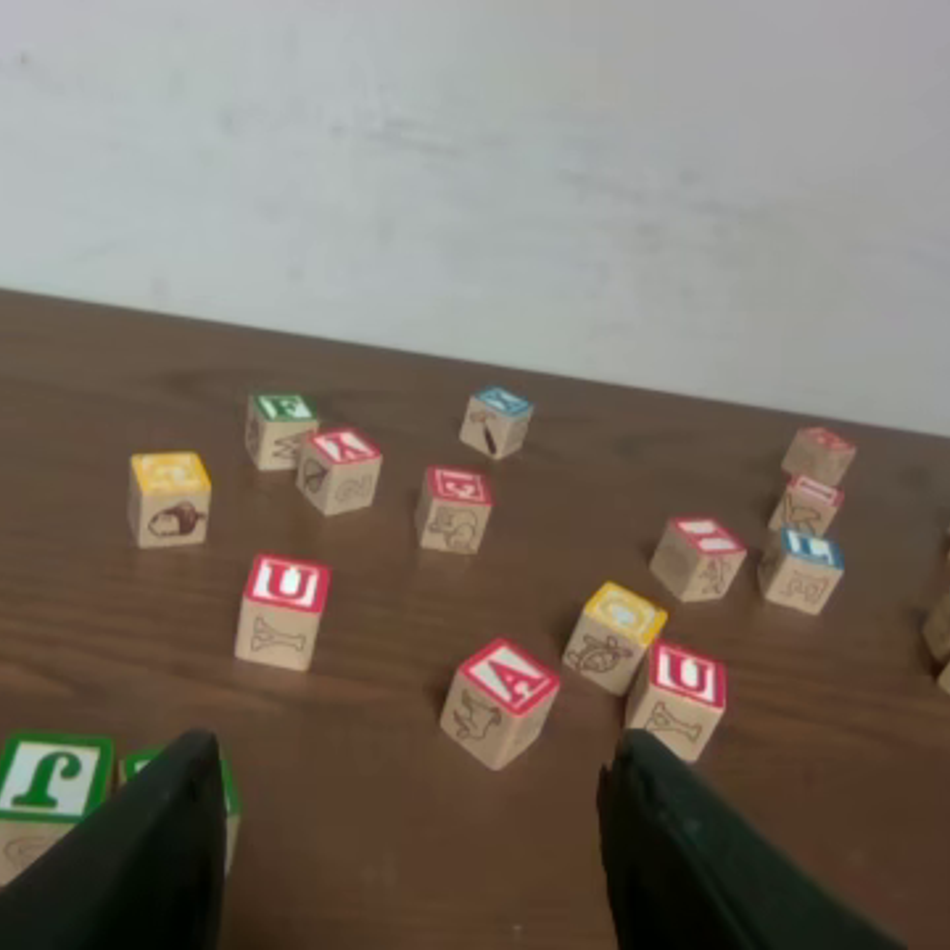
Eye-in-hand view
fingertips to the cube @ [621, 621], forward component along the gripper's pointing direction only? No need to be exact.
~22 cm
The block @ [502, 690], left or right of the fingertips, and how much? No need to be exact.
right: 4 cm
What's the left-right separation from the fingertips to the cube @ [621, 621]? No need to be exact.
right: 9 cm
How far away along the pointing direction is the block @ [502, 690] from the gripper fingertips? No need to be exact.
~17 cm
